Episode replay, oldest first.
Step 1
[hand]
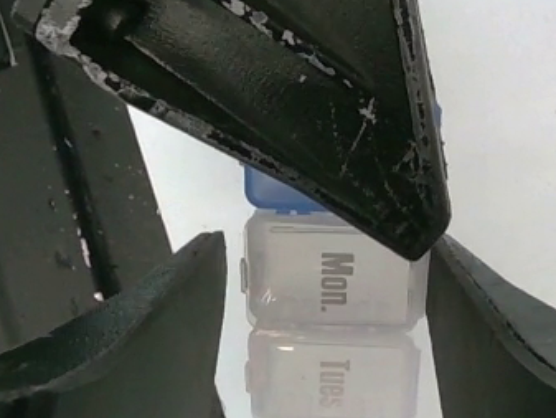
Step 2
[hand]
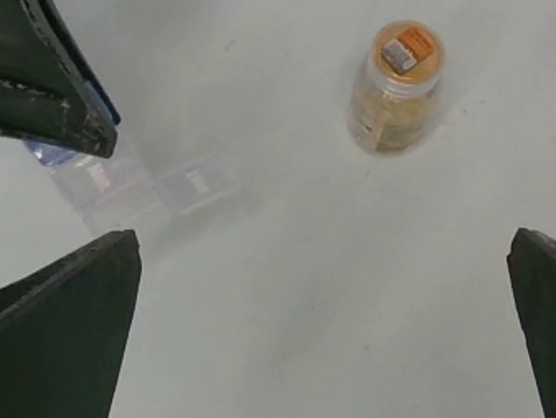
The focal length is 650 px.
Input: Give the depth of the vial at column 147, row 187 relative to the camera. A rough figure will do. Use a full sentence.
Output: In this image, the depth of the vial at column 147, row 187 is roughly 0.42 metres.
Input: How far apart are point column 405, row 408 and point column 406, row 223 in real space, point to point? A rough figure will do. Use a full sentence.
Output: The straight-line distance between point column 405, row 408 and point column 406, row 223 is 0.11 metres.
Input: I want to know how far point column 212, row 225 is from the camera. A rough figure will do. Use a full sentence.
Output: The camera sees point column 212, row 225 at a depth of 0.41 metres.
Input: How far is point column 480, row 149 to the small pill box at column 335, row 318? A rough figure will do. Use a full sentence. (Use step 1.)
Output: Point column 480, row 149 and the small pill box at column 335, row 318 sit about 0.24 metres from each other.
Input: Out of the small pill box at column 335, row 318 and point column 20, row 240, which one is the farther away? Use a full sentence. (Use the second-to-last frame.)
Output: Checking the small pill box at column 335, row 318 against point column 20, row 240, the farther from the camera turns out to be point column 20, row 240.
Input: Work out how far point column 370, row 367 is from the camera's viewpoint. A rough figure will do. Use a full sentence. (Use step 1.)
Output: Measured from the camera, point column 370, row 367 is 0.17 metres away.
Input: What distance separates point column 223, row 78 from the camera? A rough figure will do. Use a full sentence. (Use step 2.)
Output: The distance from the camera to point column 223, row 78 is 0.43 metres.
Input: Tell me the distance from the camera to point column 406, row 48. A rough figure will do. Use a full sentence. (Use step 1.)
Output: The range from the camera to point column 406, row 48 is 0.11 metres.
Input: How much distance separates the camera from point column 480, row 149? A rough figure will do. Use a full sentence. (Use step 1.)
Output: The photo places point column 480, row 149 at a depth of 0.36 metres.
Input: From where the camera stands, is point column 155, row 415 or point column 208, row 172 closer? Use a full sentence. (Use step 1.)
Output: Comparing point column 155, row 415 with point column 208, row 172, the nearer to the camera is point column 155, row 415.
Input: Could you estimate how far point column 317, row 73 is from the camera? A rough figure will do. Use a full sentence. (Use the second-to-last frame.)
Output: The camera's distance to point column 317, row 73 comes out to 0.12 metres.
